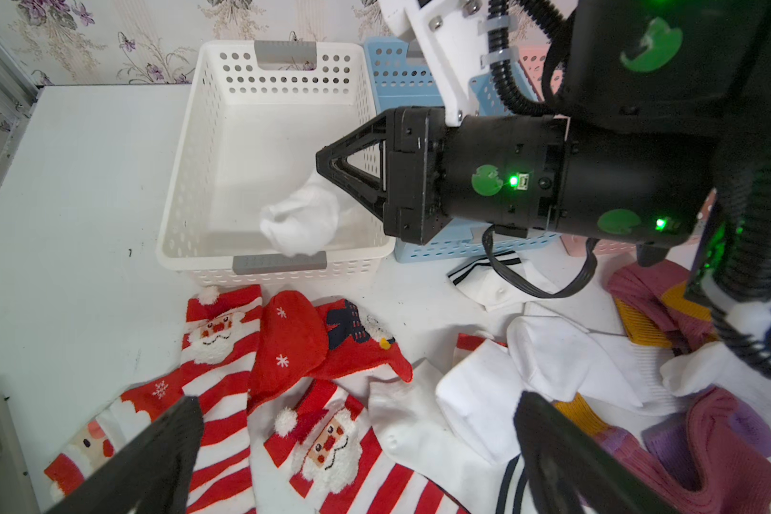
Q1. Judging by the camera image, is 'the gripper is not to the left of the white sock @ 418,440' true or false?
A1. false

Q2. If the photo were flipped vertically, which side would the white basket @ 259,123 be on, right or left?
A2. left

